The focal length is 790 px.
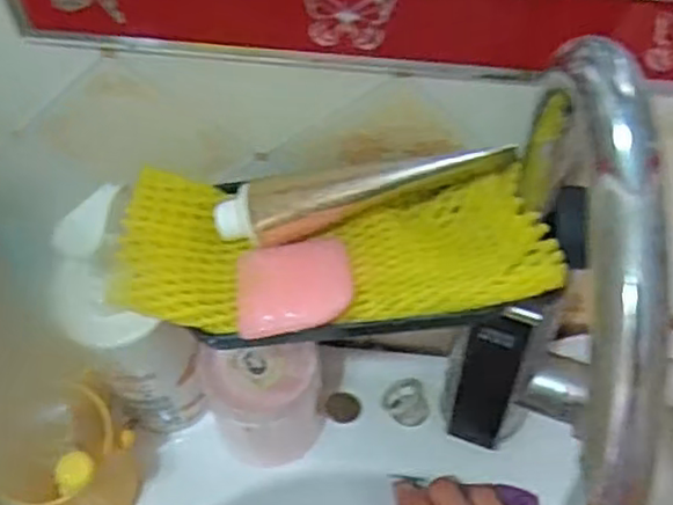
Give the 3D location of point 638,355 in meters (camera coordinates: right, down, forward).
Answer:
(0.081, 0.027, 0.214)

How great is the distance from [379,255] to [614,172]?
197 mm

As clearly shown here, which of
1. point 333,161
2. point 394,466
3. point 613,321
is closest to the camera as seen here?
point 613,321

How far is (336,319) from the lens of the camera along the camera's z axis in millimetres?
399

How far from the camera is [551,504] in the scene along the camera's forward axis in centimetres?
57.5

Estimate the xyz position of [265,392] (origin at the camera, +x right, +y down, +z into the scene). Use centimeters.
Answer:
(-4.8, 9.4, 52.9)

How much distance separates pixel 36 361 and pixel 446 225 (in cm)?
28.9

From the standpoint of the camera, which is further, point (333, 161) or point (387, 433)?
point (387, 433)

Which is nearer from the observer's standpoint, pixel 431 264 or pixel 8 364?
pixel 431 264

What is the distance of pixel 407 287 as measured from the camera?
0.40m

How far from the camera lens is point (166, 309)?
394 millimetres

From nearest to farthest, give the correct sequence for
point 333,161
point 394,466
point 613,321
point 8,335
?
point 613,321
point 333,161
point 8,335
point 394,466

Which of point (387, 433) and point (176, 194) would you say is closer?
point (176, 194)

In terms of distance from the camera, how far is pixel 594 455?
225mm

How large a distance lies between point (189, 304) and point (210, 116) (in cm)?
10.8

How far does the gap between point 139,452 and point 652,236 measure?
18.25 inches

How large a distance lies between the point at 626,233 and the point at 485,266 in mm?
175

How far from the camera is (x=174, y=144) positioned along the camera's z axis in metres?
0.45

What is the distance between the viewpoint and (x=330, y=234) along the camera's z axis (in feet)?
1.40

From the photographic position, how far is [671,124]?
408 millimetres

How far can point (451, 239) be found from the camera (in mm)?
411

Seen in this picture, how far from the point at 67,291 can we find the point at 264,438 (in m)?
0.18

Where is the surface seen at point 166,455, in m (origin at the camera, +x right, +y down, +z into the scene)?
(-0.129, 0.154, 0.592)
